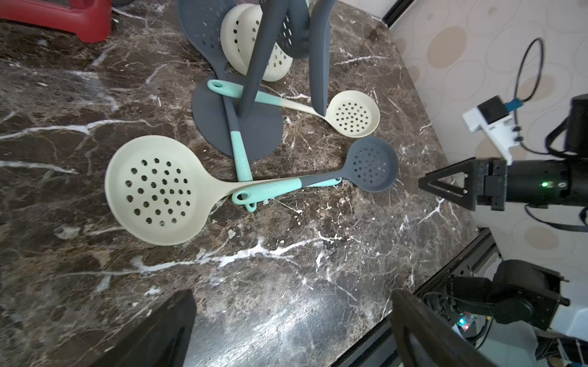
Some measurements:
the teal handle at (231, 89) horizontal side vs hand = left
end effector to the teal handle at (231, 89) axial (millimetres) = 253
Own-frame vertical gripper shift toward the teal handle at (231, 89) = up
